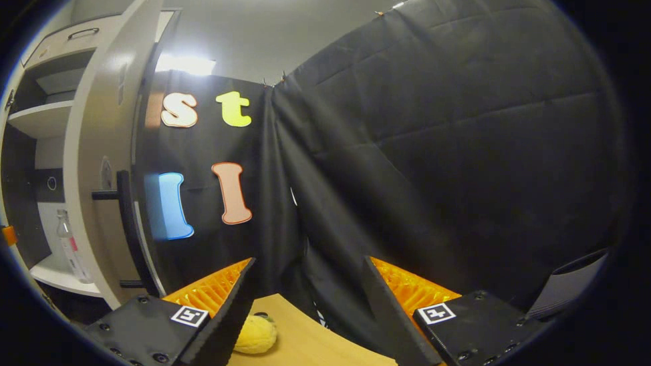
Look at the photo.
**Question:** Say how far point 406,116 is from point 436,204. I need it in cm.
**Answer:** 32.1

**Question:** whats closer to the camera point 454,145 or point 371,39
**Answer:** point 454,145

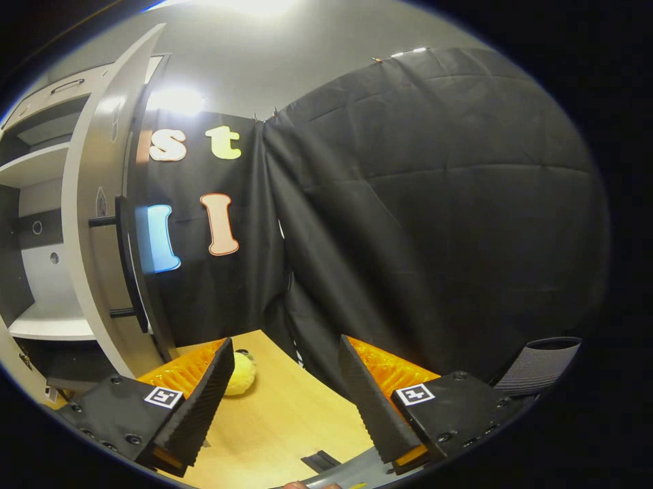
**Question:** Say how far point 385,357 is from point 174,212. I need it in cm.
**Answer:** 85.8

**Question:** whats closer to the camera point 156,130 or point 460,167
**Answer:** point 460,167

